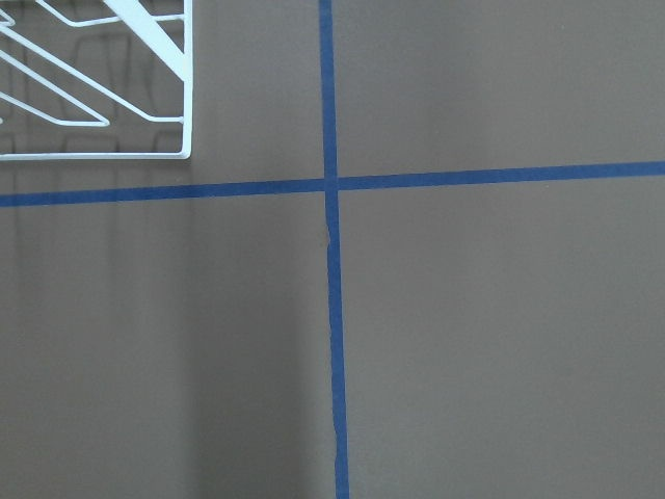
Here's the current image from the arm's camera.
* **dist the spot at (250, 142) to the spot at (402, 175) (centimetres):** 12
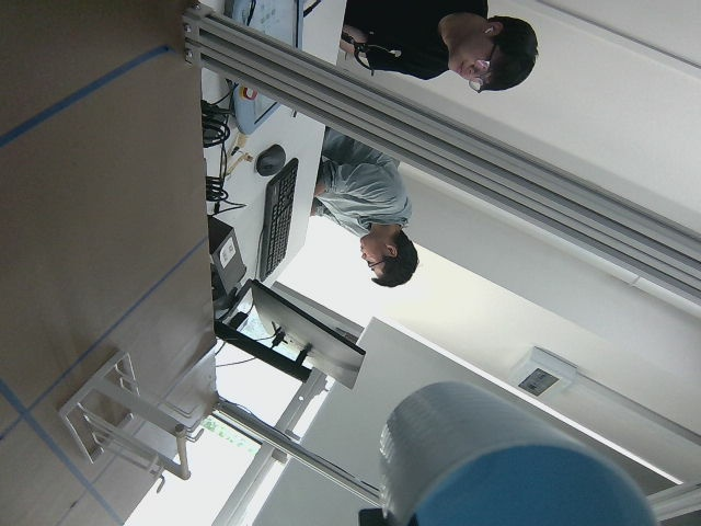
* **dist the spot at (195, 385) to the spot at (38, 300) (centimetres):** 63
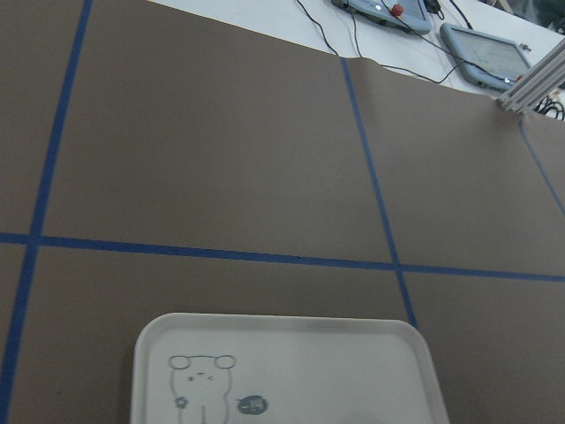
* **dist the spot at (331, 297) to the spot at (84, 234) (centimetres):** 26
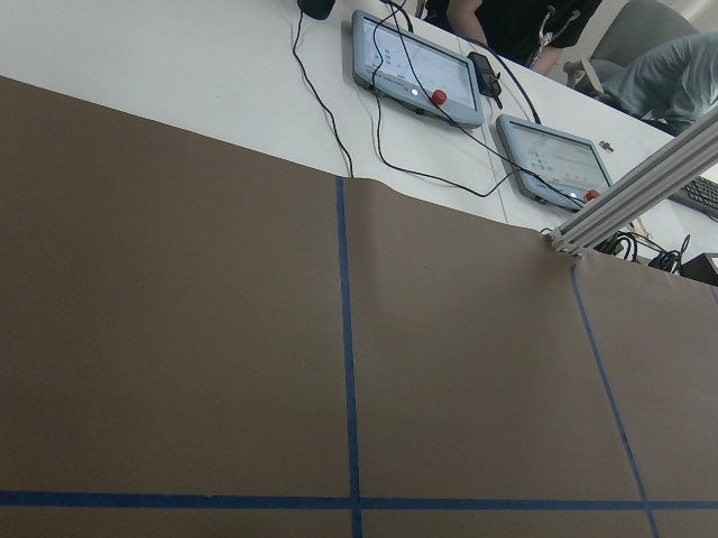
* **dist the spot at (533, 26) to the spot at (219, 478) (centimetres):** 174
